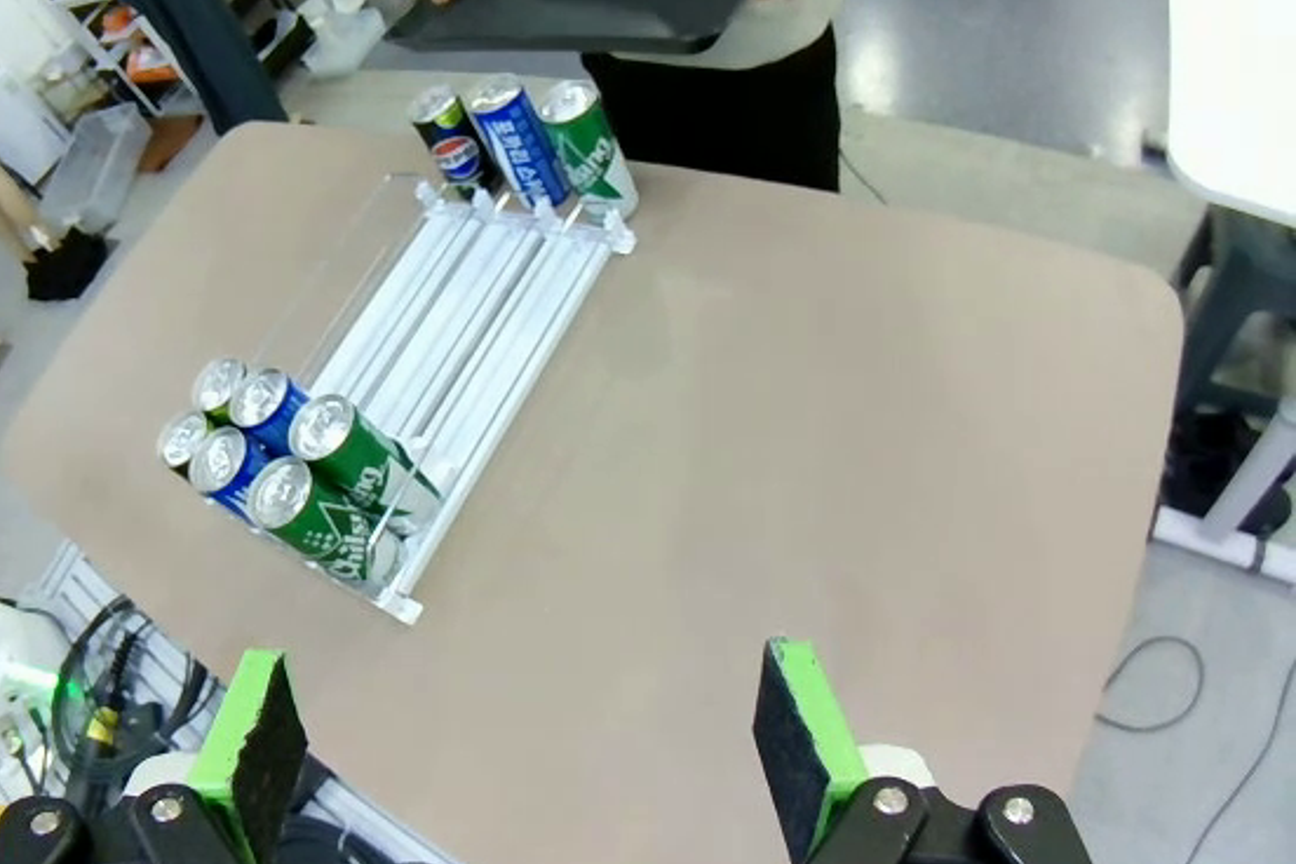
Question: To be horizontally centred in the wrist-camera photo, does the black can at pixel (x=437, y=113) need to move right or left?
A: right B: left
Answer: A

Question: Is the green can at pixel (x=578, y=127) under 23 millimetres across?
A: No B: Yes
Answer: A

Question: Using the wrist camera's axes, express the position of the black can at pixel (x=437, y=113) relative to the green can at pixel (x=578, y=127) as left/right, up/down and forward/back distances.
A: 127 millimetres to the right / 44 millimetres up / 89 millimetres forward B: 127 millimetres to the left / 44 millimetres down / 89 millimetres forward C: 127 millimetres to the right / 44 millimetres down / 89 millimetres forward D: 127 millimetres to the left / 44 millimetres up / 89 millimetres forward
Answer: D

